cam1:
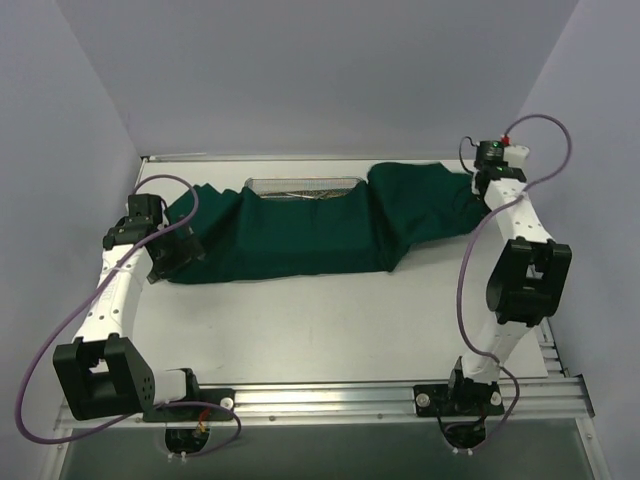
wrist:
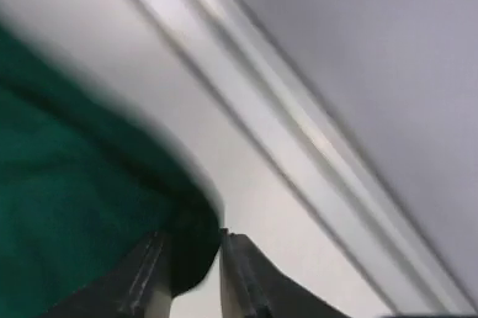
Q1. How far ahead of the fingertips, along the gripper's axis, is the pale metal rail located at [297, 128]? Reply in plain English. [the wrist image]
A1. Approximately 0.142 metres.

